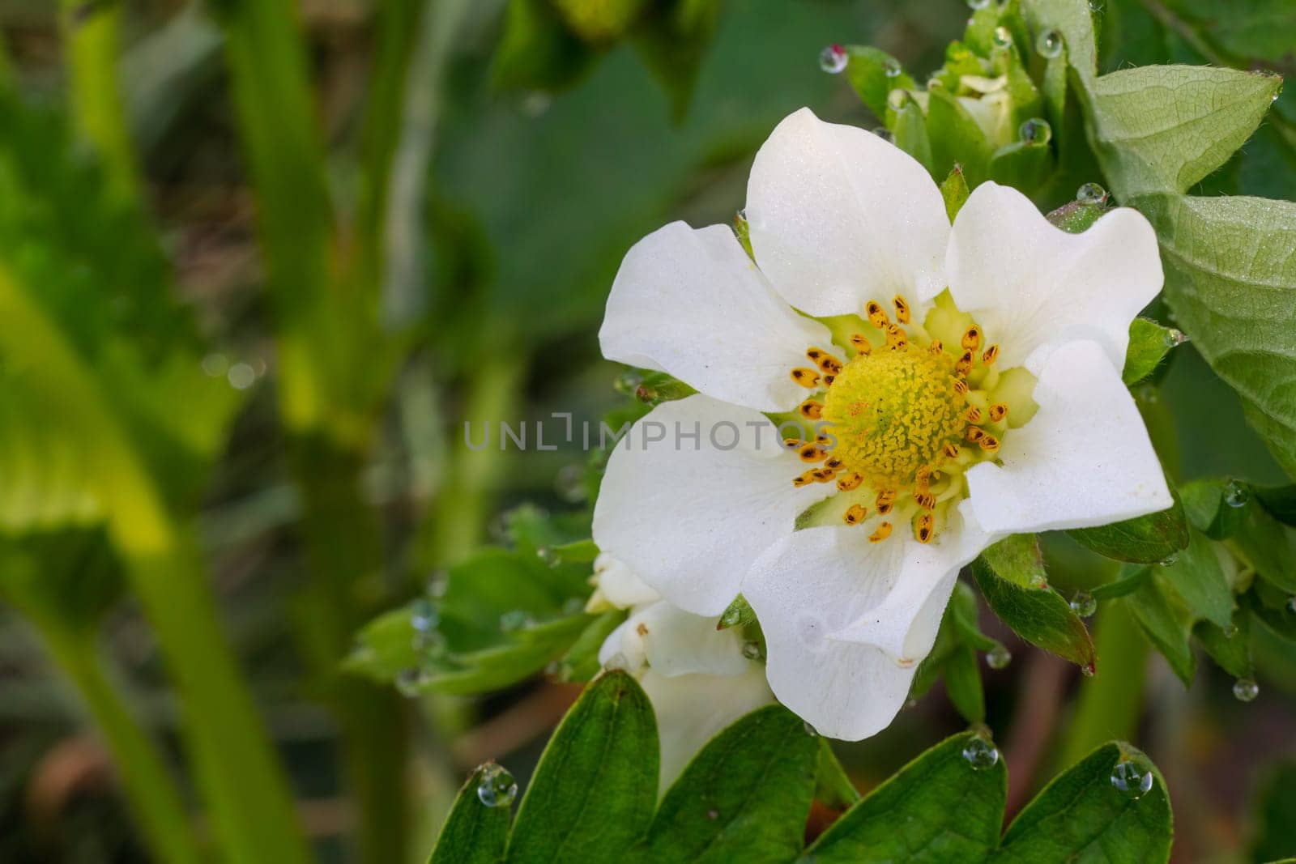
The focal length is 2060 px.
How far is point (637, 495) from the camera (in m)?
0.092
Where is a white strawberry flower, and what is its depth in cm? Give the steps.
Location: (874, 399)
Opposite edges: (671, 602), (1133, 213)
Size in pixels = √((1133 - 671)² + (602 - 213)²) = 604 px
Real size ≈ 2.7 cm
Distance from the camera = focal length × real size / size in pixels = 2060 × 2.7 / 604 = 9.2 cm
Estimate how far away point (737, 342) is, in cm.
9.5
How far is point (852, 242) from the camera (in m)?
0.094
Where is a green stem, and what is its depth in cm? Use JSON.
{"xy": [1108, 687], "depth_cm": 11.9}
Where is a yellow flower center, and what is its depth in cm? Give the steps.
Location: (904, 416)
Opposite edges: (807, 525), (974, 323)
Size in pixels = √((974 - 807)² + (525 - 323)²) = 262 px
Real size ≈ 1.2 cm
Distance from the camera = focal length × real size / size in pixels = 2060 × 1.2 / 262 = 9.4 cm
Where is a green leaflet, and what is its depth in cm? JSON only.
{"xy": [1173, 123], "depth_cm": 9.2}
